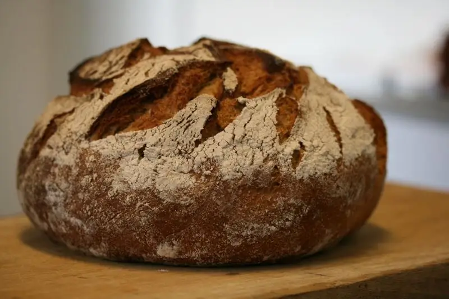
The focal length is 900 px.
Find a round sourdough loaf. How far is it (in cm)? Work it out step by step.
Pixel: (200, 159)
Opposite edges: (20, 159), (385, 159)
Apparent size = 385 - 20 = 365 px
Actual size ≈ 24.5 cm
Distance = focal length × actual size / apparent size = 900 × 24.5 / 365 = 60.4 cm
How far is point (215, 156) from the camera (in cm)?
57.9
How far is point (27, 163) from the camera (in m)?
0.650
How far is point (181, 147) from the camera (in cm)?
58.1
